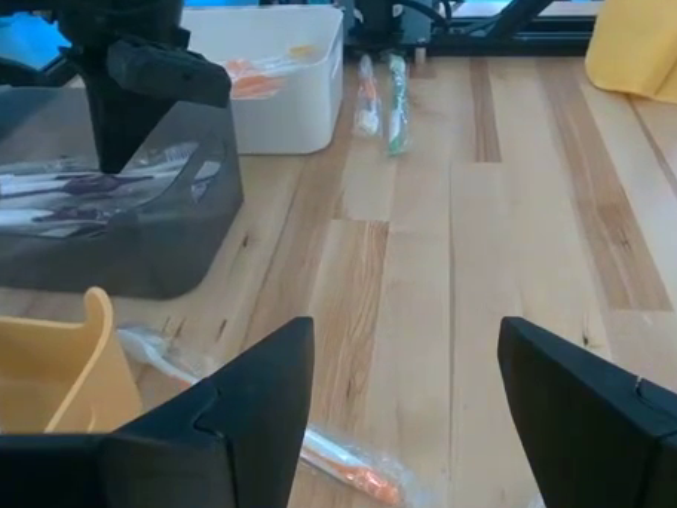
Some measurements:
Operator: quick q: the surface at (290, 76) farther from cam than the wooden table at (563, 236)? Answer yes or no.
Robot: Yes
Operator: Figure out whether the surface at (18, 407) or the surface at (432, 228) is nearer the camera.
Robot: The surface at (18, 407)
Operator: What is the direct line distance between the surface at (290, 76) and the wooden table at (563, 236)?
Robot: 237 millimeters
